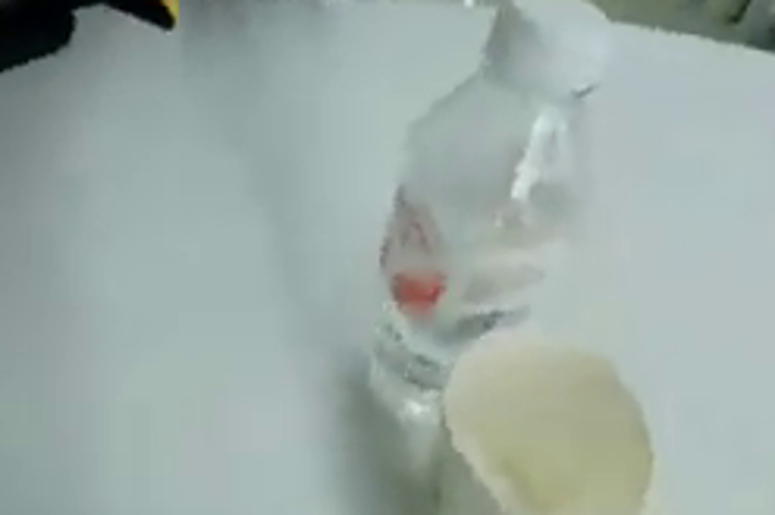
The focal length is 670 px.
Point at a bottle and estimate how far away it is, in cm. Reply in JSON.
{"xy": [494, 180], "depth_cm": 18.4}
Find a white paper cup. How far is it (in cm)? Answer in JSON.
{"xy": [544, 453], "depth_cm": 19.6}
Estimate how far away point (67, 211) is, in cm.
31.3
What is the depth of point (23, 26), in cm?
38.8
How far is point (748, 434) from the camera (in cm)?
31.3
